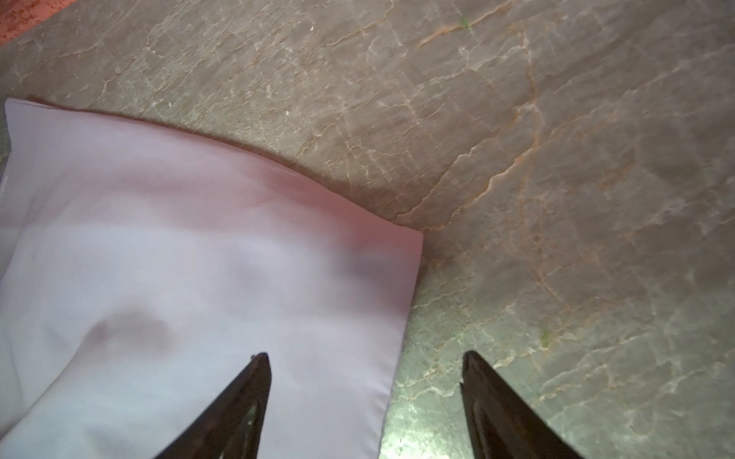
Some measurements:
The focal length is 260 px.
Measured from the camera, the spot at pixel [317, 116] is 0.18 metres away.
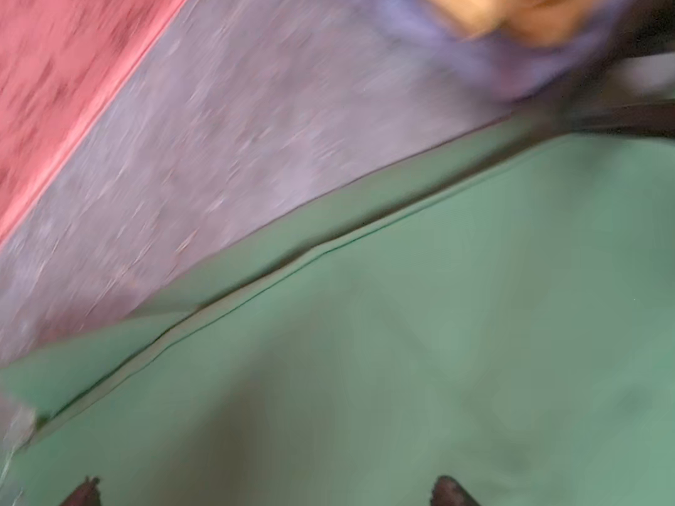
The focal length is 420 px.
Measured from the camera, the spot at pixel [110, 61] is 0.36 metres away.
